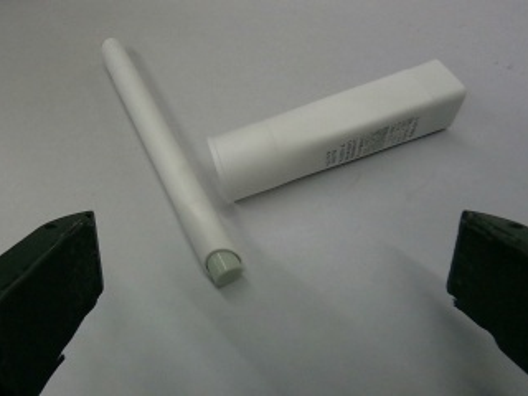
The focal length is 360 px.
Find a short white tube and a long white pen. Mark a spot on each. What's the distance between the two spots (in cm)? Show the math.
Short white tube: pixel (393, 111), depth ≈ 12.0 cm
Long white pen: pixel (215, 251), depth ≈ 11.5 cm
Offset in the image plane ≈ 7.5 cm
Depth offset = 12.0 - 11.5 = 0.5 cm
Straight-line distance = √(offset in the image plane² + depth offset²) = √(7.5² + 0.5²) = 7.5 cm
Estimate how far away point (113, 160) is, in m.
0.158
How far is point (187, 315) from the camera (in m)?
0.117
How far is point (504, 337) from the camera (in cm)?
7.0
